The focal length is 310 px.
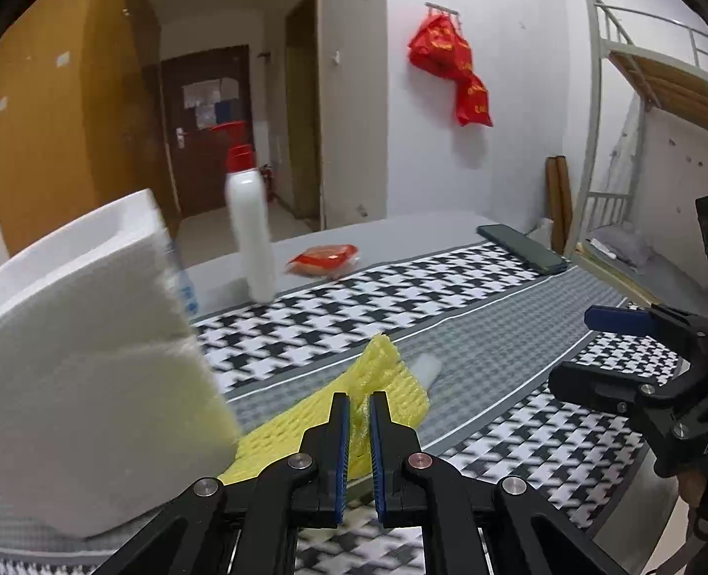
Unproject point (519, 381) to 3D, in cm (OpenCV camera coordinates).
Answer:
(14.3, 7.7, 22.6)

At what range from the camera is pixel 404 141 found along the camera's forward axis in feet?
4.21

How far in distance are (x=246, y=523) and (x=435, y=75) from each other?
5.138ft

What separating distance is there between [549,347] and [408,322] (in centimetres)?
15.1

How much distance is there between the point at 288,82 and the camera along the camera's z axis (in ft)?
7.12

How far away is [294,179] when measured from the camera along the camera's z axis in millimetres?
2679

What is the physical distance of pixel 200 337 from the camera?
0.29 m

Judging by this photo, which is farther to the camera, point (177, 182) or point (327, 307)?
point (177, 182)

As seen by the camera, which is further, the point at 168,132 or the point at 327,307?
the point at 168,132

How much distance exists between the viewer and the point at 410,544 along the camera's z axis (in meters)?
0.12

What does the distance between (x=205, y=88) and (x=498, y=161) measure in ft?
10.30

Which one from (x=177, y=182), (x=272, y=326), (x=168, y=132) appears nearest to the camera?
(x=272, y=326)

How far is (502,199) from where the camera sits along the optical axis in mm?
1722

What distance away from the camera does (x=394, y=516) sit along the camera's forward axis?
56 mm

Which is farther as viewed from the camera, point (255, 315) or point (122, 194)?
point (122, 194)

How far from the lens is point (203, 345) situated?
27.6 cm

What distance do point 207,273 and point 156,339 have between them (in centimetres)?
32.4

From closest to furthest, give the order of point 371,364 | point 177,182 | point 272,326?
point 371,364 < point 272,326 < point 177,182

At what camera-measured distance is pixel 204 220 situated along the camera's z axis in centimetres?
310.1

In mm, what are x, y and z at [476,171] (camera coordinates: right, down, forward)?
(676, -667, 1532)

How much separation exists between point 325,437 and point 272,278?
0.26m

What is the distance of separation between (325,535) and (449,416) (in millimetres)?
122

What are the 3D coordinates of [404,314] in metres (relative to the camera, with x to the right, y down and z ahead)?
(0.052, 0.028, 0.312)
